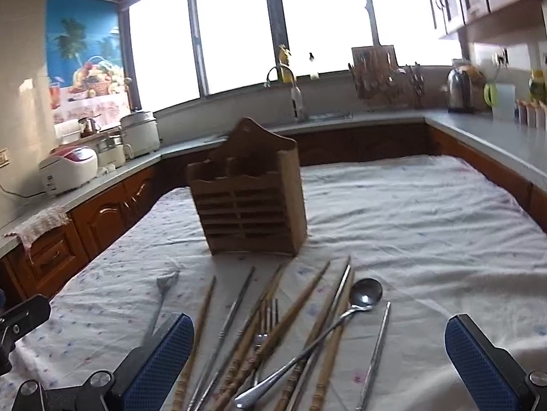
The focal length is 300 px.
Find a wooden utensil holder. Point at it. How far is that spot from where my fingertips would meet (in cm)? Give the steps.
Where the fingertips would meet: at (321, 310), depth ≈ 12.9 cm
Wooden utensil holder: at (246, 189), depth ≈ 37.6 cm
Ahead = object depth − fingertip depth = 37.6 − 12.9 = 24.7 cm
Right of the fingertips ≈ -9.4 cm
Down from the fingertips ≈ -8.5 cm
Straight-line distance = √(ahead² + right² + down²) = √(24.7² + (-9.4)² + (-8.5)²) = 27.8 cm
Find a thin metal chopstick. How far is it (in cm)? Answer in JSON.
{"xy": [235, 305], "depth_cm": 31.5}
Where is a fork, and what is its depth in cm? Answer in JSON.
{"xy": [270, 314], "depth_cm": 28.7}
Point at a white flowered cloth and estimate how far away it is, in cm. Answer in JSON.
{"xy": [448, 244], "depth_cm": 36.7}
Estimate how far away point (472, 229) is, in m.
0.387
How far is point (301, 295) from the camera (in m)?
0.314
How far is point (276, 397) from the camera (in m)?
0.206
